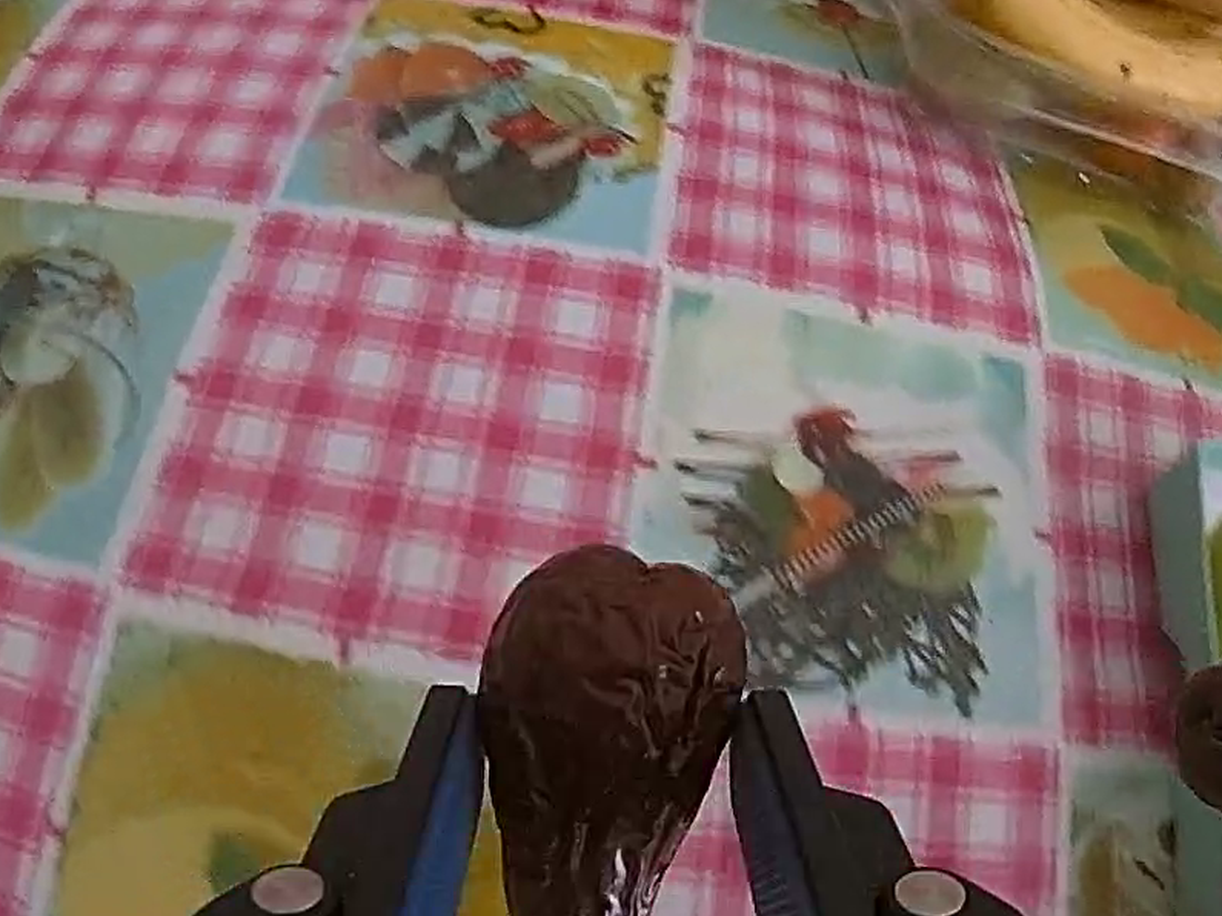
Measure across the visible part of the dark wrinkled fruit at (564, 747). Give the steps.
Real span ≈ 2.9 cm
Edges: (478, 717), (703, 797)
Apparent span = √((703 − 478)² + (797 − 717)²) = 239 px
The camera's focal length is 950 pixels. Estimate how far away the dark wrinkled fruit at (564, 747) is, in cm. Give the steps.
Depth = focal length × real span ÷ apparent span = 950 × 2.9 ÷ 239 = 11.5 cm
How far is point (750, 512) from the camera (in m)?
0.243
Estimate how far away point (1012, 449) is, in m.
0.261
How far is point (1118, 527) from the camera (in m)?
0.254
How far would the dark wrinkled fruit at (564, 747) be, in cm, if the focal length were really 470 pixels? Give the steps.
Depth = focal length × real span ÷ apparent span = 470 × 2.9 ÷ 239 = 5.7 cm
